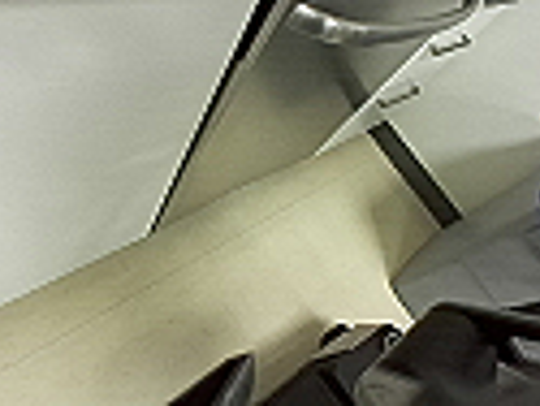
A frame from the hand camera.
Give the 3D distance separating the spot at pixel (278,382) and the spot at pixel (447,187).

1.06 meters

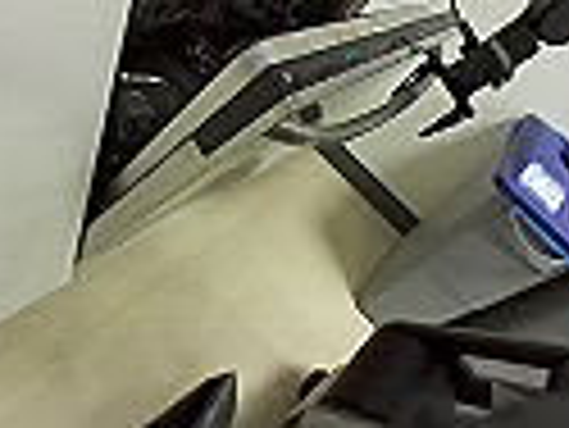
Give the 3D distance separating the spot at pixel (411,330) and the spot at pixel (207,229).

0.86 meters

